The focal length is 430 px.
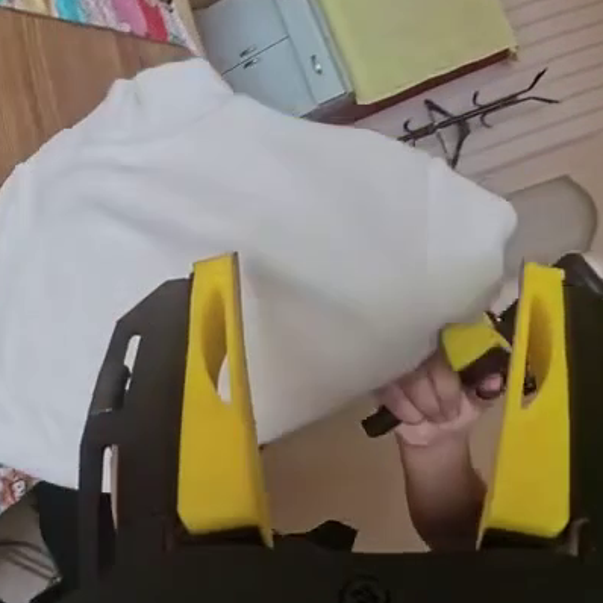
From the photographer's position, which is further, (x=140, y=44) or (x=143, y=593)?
(x=140, y=44)

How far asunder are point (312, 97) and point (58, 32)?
156.0 cm

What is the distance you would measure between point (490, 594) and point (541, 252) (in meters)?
2.809

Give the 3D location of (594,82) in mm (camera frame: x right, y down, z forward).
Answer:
(1761, -1349, 1971)

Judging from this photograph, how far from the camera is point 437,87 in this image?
2.232 metres

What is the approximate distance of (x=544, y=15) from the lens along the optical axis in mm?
1934

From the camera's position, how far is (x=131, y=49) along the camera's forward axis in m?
0.990

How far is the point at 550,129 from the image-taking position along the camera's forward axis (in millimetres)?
2174

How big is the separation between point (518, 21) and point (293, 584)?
2907 millimetres

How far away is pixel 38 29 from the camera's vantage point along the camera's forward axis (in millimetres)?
722

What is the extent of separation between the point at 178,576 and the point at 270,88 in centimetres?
244.9

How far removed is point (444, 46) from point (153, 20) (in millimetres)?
1597

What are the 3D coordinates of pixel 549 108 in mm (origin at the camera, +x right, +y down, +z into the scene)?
(1485, -1185, 2130)

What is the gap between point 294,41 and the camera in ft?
6.730

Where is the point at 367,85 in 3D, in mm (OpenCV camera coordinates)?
(331, -1188, 2141)

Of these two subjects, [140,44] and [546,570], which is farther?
[140,44]

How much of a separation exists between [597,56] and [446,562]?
9.787 feet

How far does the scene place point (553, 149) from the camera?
7.249ft

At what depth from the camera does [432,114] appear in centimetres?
229.0

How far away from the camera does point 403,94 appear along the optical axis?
2.177m
